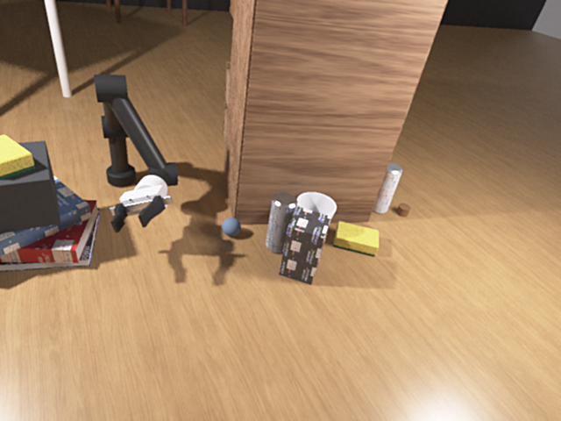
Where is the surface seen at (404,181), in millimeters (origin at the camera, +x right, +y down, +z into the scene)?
(388, -89, 1208)

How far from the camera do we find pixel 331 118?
801mm

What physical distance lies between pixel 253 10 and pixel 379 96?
30.2cm

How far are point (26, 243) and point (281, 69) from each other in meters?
0.57

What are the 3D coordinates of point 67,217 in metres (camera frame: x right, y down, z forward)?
(-0.413, 0.013, 0.749)

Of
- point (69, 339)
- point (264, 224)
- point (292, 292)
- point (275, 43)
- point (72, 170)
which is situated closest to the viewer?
point (69, 339)

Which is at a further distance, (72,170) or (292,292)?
(72,170)

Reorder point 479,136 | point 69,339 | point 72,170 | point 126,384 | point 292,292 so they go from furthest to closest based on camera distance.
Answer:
point 479,136 → point 72,170 → point 292,292 → point 69,339 → point 126,384

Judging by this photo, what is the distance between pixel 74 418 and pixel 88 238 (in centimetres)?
36.2

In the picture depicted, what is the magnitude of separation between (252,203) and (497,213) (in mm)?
745

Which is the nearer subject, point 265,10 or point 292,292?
point 265,10

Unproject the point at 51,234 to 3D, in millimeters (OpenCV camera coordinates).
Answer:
(-438, 46, 739)

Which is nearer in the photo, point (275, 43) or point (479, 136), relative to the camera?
point (275, 43)

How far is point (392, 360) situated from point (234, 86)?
65.7cm

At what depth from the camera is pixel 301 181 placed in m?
0.88

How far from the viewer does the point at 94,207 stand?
0.82 m

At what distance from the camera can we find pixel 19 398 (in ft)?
1.79

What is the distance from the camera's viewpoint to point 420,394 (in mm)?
641

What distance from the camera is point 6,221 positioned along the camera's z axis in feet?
2.20

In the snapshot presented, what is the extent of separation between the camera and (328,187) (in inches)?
35.80

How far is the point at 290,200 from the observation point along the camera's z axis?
2.626 feet

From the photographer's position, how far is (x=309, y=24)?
2.227 feet

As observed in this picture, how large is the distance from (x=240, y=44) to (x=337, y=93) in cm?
22.1
